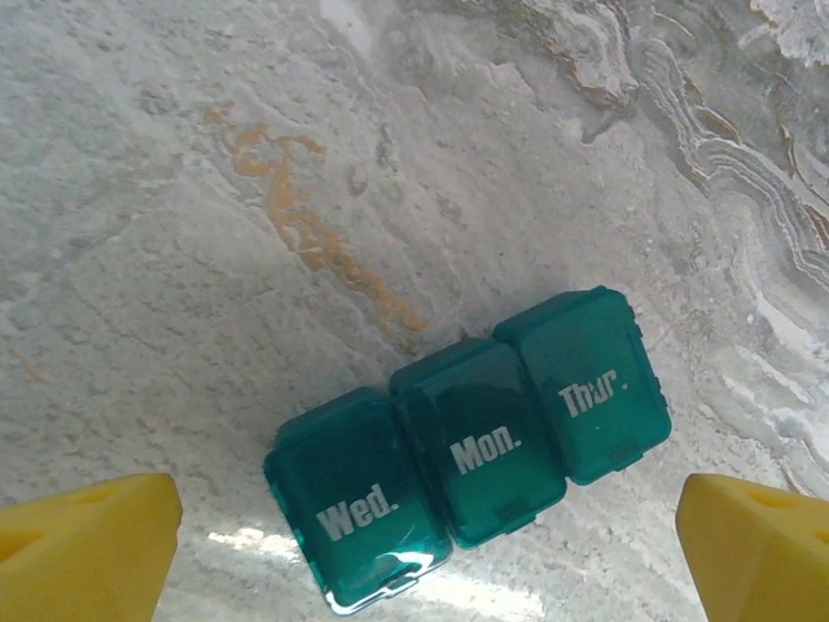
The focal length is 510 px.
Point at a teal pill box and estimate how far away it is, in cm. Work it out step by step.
Pixel: (341, 472)
Edges: (291, 529), (418, 472)
Size in the image = sqrt((418 - 291)**2 + (529 - 472)**2) = 139 px
Physical size ~ 2.8 cm
Distance from the camera = focal length * physical size / size in the image = 510 * 2.8 / 139 = 10.3 cm
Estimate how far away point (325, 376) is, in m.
0.123
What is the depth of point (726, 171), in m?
0.146
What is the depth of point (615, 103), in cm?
13.8
